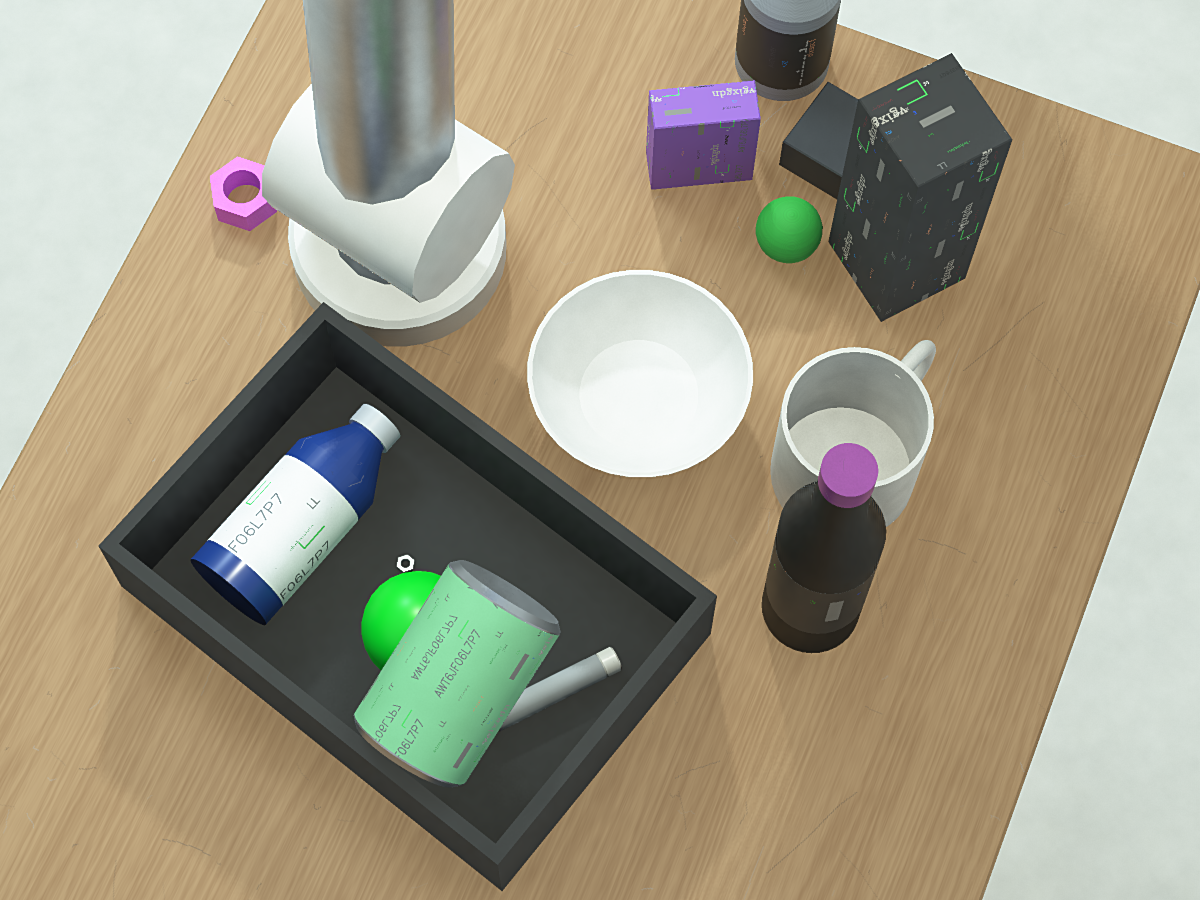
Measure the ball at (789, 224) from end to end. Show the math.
Physical size: about 4.2 cm
Opposite edges: (789, 196), (789, 262)
Apparent size = 262 - 196 = 66 px
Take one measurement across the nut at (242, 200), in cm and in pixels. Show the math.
Physical size: about 4.6 cm
Opposite edges: (231, 161), (251, 229)
Apparent size = sqrt((251 - 231)^2 + (229 - 161)^2) = 71 px
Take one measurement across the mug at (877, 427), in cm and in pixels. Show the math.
Physical size: about 9.2 cm
Opposite edges: (781, 410), (930, 437)
Apparent size = sqrt((930 - 781)^2 + (437 - 410)^2) = 151 px
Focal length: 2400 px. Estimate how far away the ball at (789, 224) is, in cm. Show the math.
Depth = focal length * physical size / apparent size = 2400 * 4.2 / 66 = 152.7 cm
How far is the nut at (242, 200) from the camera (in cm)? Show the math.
Depth = focal length * physical size / apparent size = 2400 * 4.6 / 71 = 155.5 cm
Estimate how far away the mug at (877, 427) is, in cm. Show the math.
Depth = focal length * physical size / apparent size = 2400 * 9.2 / 151 = 146.2 cm
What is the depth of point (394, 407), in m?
1.501
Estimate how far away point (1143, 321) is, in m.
1.536
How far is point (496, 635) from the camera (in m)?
1.321
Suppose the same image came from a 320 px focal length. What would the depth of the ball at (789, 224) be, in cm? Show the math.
Depth = focal length * physical size / apparent size = 320 * 4.2 / 66 = 20.4 cm
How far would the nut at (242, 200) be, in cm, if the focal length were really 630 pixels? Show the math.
Depth = focal length * physical size / apparent size = 630 * 4.6 / 71 = 40.8 cm
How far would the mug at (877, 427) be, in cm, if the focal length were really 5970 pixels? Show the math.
Depth = focal length * physical size / apparent size = 5970 * 9.2 / 151 = 363.7 cm
